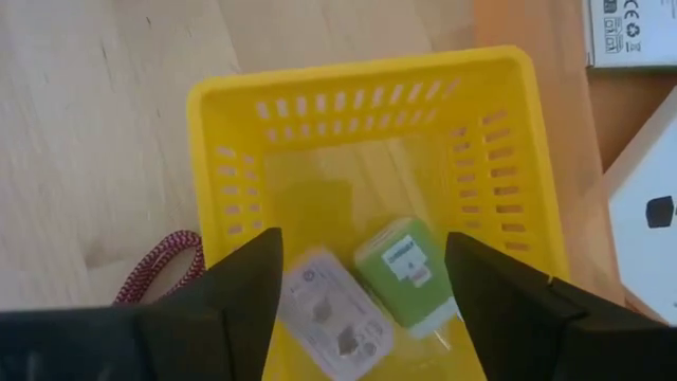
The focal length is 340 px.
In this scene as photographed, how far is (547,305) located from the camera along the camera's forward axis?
0.199 feet

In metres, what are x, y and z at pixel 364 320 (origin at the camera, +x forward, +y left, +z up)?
(0.117, -0.009, -0.044)

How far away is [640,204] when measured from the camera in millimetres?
153

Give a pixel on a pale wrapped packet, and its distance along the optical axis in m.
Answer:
(330,316), 0.118 m

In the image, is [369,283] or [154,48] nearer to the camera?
[369,283]

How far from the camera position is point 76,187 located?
156 millimetres

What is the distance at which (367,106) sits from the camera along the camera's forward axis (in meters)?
0.13

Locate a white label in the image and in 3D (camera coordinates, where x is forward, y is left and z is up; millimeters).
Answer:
(403, 269), at (128, -24, -29)

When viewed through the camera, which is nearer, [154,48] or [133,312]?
[133,312]

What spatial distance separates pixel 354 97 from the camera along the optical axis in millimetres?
125

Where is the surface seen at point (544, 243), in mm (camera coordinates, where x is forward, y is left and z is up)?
(113, -68, -18)

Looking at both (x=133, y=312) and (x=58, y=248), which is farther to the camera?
(x=58, y=248)

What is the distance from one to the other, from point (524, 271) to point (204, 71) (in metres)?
0.15

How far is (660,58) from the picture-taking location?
0.16 metres

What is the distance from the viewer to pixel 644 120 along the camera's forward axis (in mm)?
175

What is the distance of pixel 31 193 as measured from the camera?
0.15 meters

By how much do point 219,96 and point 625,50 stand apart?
185 millimetres

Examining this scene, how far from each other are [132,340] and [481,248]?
0.249 feet

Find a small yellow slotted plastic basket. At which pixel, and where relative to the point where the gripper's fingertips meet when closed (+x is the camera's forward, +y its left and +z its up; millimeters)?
(364, 90), offset (12, 1, 54)

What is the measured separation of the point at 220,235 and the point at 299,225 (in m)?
0.06
